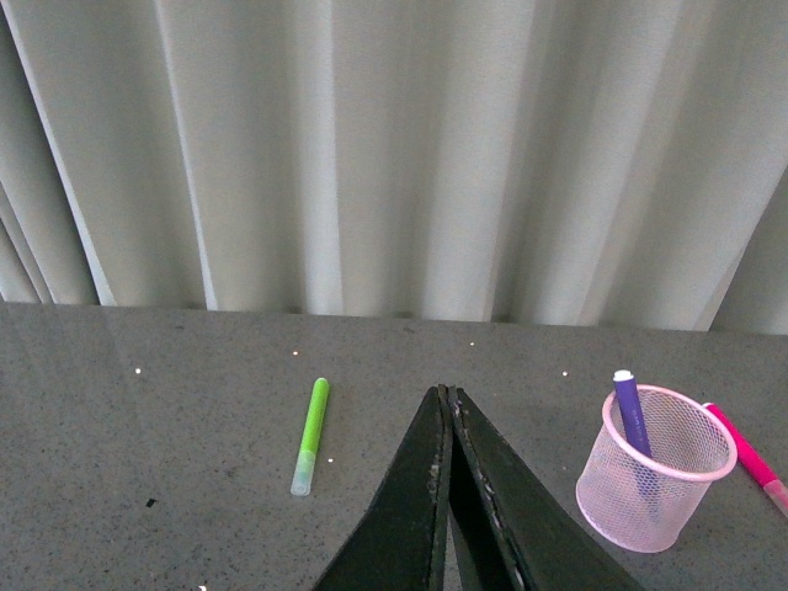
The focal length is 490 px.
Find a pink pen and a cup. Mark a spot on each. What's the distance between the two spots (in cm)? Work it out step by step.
Pink pen: at (754, 462), depth ~ 44.4 cm
Cup: at (638, 499), depth ~ 35.1 cm
Gap in the image plane ~ 15.3 cm
Depth gap = 44.4 - 35.1 = 9.3 cm
Straight-line distance = sqrt(gap in the image plane**2 + depth gap**2) = sqrt(15.3**2 + 9.3**2) = 17.9 cm
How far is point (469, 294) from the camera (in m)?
0.619
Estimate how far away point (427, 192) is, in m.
0.570
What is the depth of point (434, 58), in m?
0.487
